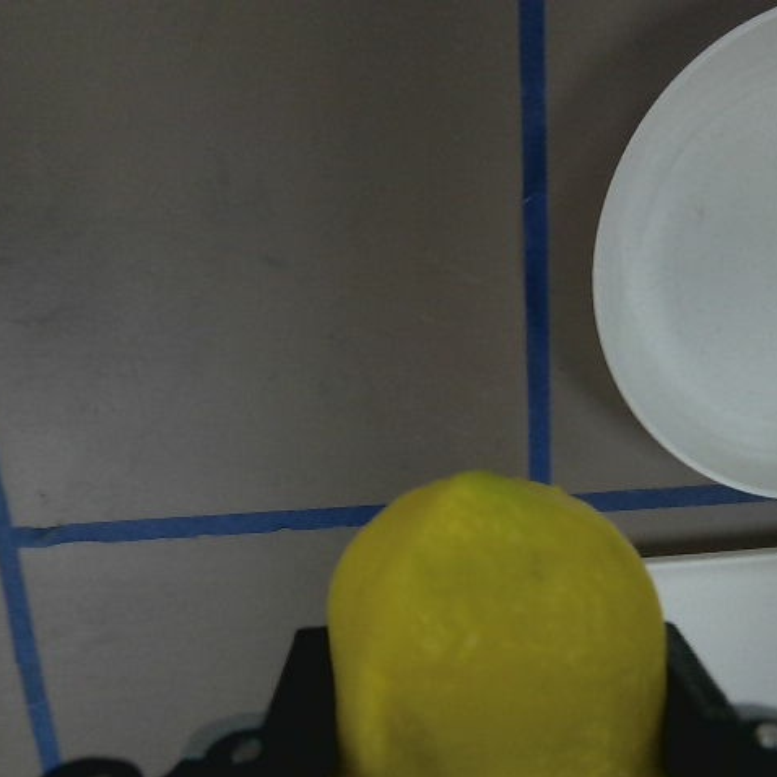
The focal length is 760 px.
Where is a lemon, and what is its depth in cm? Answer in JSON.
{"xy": [498, 638], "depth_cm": 12.3}
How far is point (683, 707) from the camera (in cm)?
12.4
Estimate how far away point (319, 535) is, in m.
0.34
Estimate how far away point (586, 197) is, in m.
0.31
